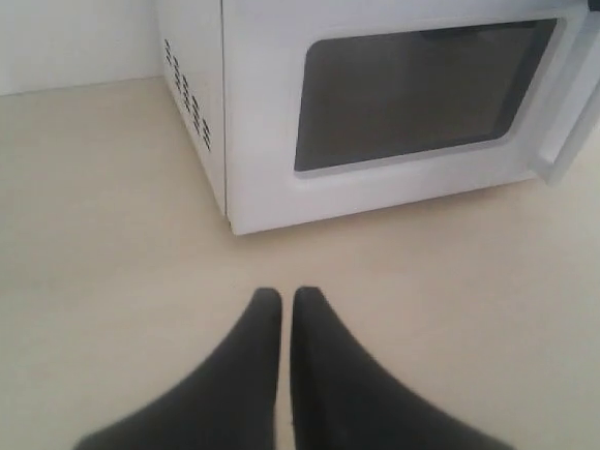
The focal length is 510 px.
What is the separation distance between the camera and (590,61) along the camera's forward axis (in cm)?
42.7

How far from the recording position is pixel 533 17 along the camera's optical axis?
0.393 meters

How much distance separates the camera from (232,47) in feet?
1.062

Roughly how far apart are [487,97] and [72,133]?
1.378ft

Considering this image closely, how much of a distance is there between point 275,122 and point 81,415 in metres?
0.239

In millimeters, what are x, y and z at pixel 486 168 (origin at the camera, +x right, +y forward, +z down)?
(187, 512, -57)

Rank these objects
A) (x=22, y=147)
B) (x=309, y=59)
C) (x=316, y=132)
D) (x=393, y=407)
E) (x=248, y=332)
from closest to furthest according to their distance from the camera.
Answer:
(x=393, y=407)
(x=248, y=332)
(x=309, y=59)
(x=316, y=132)
(x=22, y=147)

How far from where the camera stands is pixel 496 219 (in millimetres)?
497

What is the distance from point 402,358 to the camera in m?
0.385

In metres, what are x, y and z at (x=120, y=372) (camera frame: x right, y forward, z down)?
(-0.126, 0.362, 0.103)

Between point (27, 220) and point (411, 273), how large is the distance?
0.342 metres

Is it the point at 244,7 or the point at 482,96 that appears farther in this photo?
the point at 482,96

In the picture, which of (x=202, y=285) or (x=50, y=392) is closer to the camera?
(x=50, y=392)

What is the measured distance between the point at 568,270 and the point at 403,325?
0.553 feet

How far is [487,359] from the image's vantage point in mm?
390

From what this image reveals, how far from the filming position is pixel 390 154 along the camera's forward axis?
0.456 metres

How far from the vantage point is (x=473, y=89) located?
435mm

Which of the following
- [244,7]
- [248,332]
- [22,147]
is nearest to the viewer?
[248,332]

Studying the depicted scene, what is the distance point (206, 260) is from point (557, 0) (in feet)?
1.124

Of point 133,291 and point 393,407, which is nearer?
point 393,407

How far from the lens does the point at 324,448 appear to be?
0.203 ft

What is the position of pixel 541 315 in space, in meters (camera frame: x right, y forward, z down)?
(0.196, 0.422, 0.073)

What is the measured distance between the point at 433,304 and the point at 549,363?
92 mm
